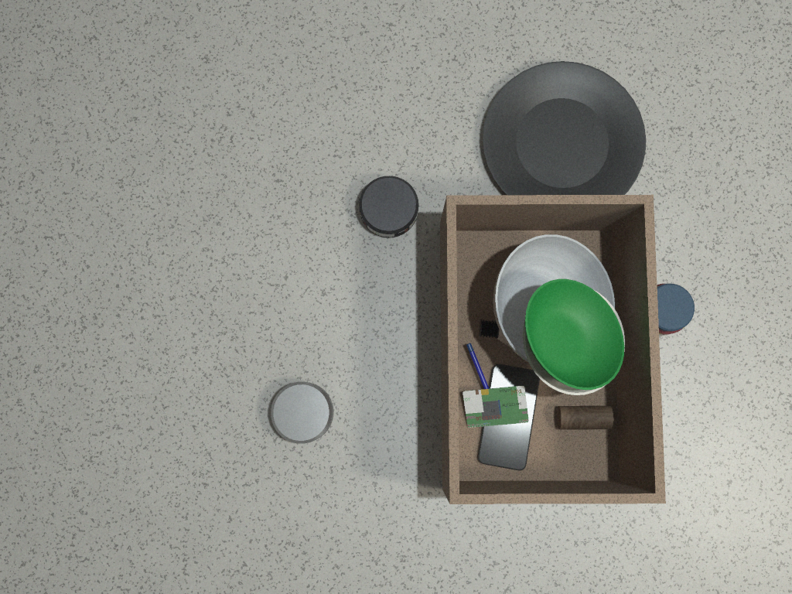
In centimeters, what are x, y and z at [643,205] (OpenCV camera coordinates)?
(31.2, -11.6, 107.0)

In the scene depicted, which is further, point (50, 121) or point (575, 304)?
point (50, 121)

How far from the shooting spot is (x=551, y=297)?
1084 millimetres

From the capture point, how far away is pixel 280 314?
122.0 cm

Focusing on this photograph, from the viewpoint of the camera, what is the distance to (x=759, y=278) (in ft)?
4.018

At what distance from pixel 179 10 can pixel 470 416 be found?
0.743m

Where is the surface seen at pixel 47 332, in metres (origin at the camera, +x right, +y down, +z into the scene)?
(-0.500, 0.052, 1.217)

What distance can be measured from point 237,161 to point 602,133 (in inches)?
21.24

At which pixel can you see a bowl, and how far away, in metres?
(574,334), 1.093 metres

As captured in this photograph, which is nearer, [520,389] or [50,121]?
[520,389]

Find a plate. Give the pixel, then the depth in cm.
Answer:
[564,133], 124.7 cm

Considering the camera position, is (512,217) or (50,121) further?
(50,121)

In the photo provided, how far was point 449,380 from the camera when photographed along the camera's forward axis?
3.408ft

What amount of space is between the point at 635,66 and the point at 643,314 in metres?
0.414

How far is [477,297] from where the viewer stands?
4.000ft

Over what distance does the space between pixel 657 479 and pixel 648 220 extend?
319 millimetres

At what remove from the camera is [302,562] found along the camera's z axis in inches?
46.38

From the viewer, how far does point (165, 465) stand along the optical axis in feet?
3.919

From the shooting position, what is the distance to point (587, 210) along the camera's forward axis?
3.616ft
